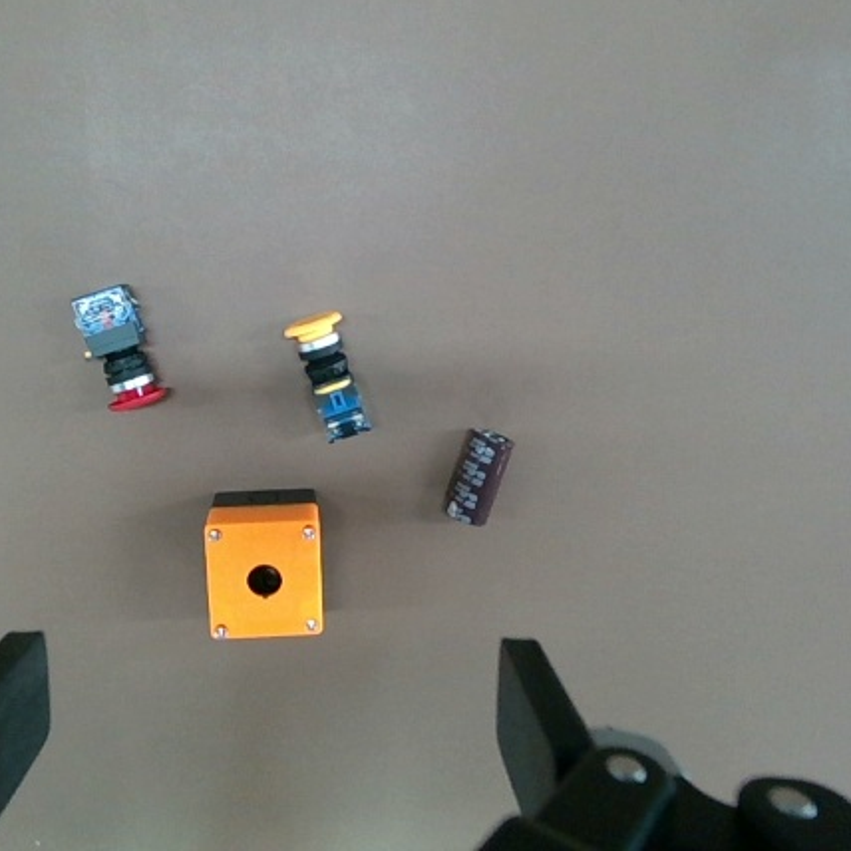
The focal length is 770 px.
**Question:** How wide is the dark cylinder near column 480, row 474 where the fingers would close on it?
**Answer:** roughly 3.4 centimetres

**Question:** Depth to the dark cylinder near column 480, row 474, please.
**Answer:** roughly 52.0 centimetres

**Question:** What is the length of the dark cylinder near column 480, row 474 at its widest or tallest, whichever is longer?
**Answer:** roughly 6.5 centimetres

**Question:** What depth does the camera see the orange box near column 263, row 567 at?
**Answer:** roughly 50.6 centimetres

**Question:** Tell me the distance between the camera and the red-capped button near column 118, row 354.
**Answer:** roughly 49.3 centimetres

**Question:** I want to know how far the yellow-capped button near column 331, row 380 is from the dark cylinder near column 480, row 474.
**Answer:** roughly 12.1 centimetres

